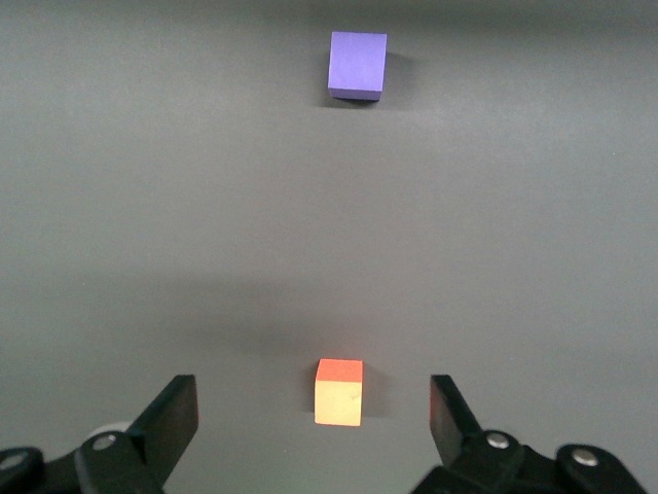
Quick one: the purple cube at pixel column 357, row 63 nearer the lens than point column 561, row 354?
Yep
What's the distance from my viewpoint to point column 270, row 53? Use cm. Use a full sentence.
Measured from the camera, point column 270, row 53 is 49.7cm away.
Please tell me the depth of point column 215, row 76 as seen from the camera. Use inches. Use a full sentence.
The z-distance from the camera to point column 215, row 76 is 19.9in.
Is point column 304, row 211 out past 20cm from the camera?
Yep
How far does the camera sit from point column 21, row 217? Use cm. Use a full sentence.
From the lens, point column 21, row 217 is about 56.0cm away.
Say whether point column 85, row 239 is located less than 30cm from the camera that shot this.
Nope
